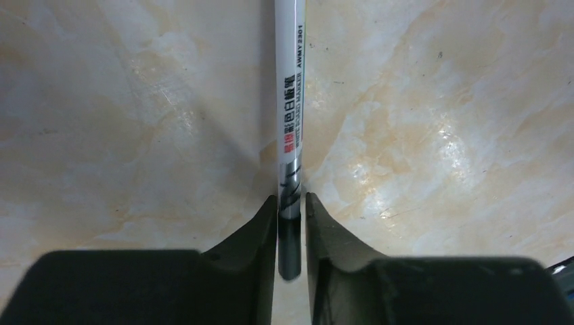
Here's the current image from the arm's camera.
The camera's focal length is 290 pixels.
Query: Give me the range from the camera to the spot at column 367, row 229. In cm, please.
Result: The depth is 17.5 centimetres.
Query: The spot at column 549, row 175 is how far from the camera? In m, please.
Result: Around 0.179 metres.
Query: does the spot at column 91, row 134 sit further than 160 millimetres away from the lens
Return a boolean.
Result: False
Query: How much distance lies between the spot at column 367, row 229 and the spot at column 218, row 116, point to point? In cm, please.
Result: About 11.1 centimetres apart.
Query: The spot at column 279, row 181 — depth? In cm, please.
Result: It's roughly 13.1 centimetres from the lens.
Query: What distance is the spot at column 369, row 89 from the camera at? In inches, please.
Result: Around 4.9 inches.
